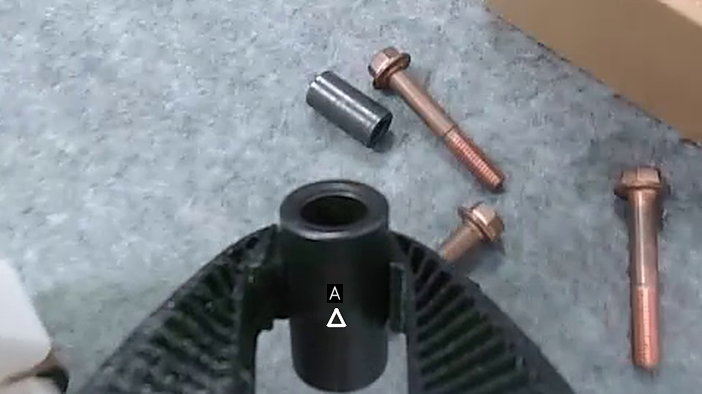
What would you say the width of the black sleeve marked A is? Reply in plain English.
Roughly 21 mm.
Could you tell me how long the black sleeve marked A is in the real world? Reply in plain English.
It's about 43 mm long.
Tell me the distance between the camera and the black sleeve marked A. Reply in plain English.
Looks like 126 mm.
